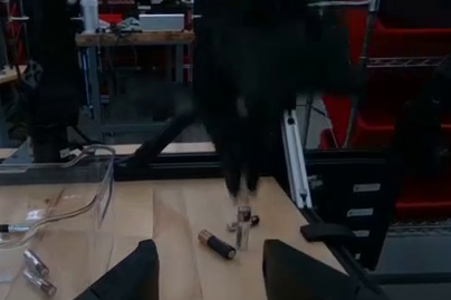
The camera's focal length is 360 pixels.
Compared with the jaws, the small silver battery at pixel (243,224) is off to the right.
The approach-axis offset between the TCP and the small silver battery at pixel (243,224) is 269 mm.
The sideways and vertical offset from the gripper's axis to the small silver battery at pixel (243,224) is 67 mm right and 111 mm down.
